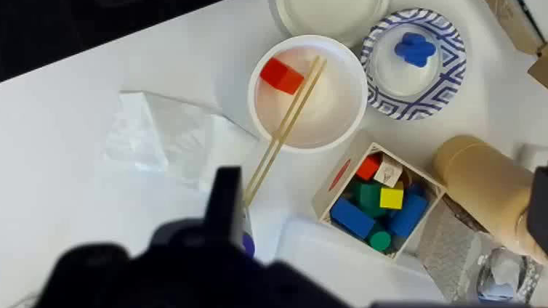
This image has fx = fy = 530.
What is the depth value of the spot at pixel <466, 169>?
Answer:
about 27 inches
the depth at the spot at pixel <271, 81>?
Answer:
about 26 inches
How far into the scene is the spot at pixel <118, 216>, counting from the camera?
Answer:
about 30 inches
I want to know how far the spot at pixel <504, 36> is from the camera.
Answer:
about 29 inches
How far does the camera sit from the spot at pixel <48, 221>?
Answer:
about 29 inches
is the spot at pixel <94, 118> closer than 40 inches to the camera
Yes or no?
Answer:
yes
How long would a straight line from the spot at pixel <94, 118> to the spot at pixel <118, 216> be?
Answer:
about 6 inches
